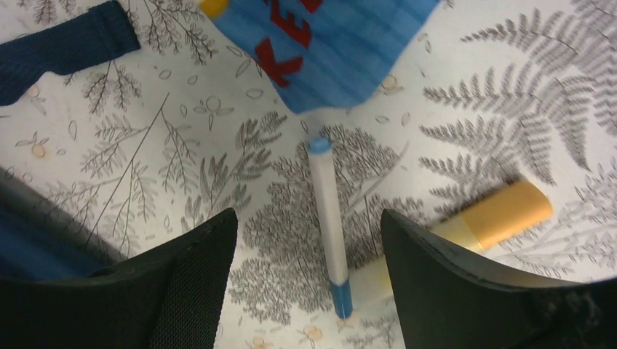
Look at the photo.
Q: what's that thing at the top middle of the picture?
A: it's a blue, flat-looking item with red letters on it, maybe a wrapper or a piece of fabric.
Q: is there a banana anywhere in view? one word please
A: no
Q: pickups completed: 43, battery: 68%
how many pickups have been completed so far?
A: 43 pickups
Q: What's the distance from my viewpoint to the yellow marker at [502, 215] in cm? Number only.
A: 16.6
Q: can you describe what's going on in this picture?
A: a dark two-fingered gripper is reaching in over a pale surface printed with leaves and ferns. a thin white stick with blue ends sits between the fingers, with a yellow and cream cylinder beside it. there's a blue item with red lettering at the top and some dark blue things along the left side.
